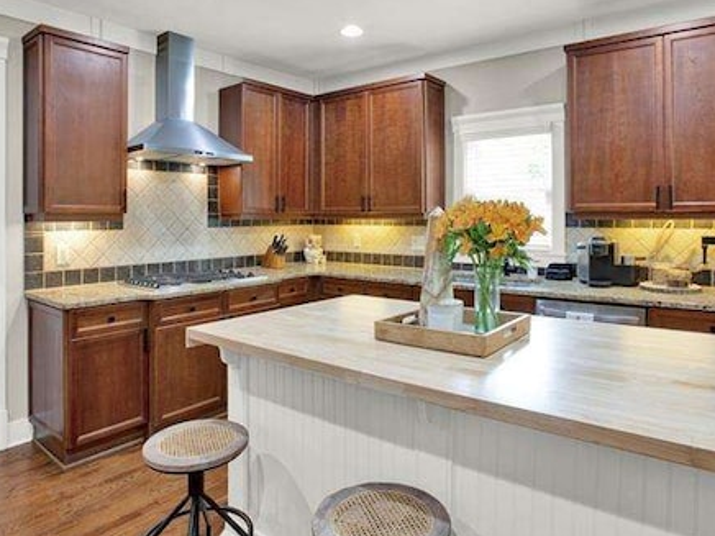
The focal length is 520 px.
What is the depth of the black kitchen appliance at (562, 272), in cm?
361.1
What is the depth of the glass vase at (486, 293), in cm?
175.1
